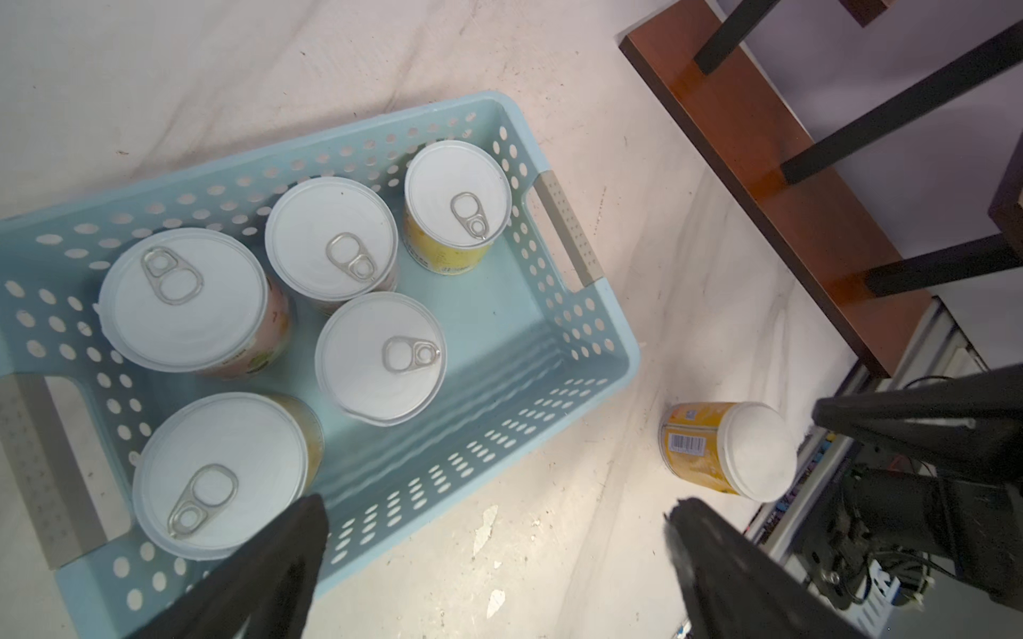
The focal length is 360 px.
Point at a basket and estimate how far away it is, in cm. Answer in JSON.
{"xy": [541, 344], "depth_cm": 31.2}
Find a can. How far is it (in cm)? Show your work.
Location: (456, 182)
Edges: (405, 206), (511, 208)
Size in the image = √((511 - 405)² + (208 - 206)²) = 106 px
Actual size ≈ 7.4 cm
Depth = focal length × actual size / size in the image = 360 × 7.4 / 106 = 25.1 cm
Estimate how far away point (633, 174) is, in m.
0.382
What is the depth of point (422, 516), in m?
0.185
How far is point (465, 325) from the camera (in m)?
0.297
